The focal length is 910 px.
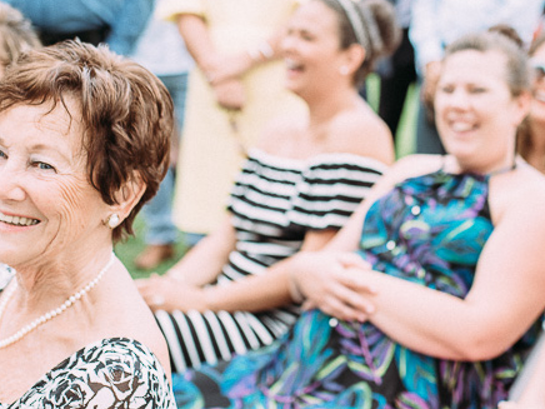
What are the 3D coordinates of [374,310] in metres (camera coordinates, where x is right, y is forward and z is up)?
(0.29, 2.59, -0.30)

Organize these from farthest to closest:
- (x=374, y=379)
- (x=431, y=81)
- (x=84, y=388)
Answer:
1. (x=431, y=81)
2. (x=374, y=379)
3. (x=84, y=388)

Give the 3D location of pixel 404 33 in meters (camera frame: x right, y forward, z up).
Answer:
(0.94, 6.48, 1.22)

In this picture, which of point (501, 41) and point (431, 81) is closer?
point (501, 41)

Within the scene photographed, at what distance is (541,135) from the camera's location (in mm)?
3922

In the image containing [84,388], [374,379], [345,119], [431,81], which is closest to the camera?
[84,388]

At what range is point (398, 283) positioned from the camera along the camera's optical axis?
8.51 ft

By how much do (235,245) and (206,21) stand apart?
65.0 inches

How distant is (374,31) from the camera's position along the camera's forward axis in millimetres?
3697

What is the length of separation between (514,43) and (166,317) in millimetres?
1490

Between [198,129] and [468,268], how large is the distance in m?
2.48

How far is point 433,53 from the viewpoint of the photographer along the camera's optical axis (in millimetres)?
5186

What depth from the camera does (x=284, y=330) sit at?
10.4 ft

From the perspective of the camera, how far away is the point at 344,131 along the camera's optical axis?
3.35 meters

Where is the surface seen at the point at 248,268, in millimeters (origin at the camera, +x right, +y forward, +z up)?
(-87, 3357, -233)

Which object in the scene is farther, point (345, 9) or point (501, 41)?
point (345, 9)

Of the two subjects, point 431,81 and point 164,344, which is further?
point 431,81

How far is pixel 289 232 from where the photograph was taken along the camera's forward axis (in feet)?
10.9

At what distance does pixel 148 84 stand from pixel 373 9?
232cm

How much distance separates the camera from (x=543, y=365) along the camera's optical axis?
7.74 ft

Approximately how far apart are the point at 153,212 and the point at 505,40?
3.42 meters

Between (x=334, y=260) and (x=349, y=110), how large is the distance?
0.90 metres

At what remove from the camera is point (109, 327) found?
1.77 metres
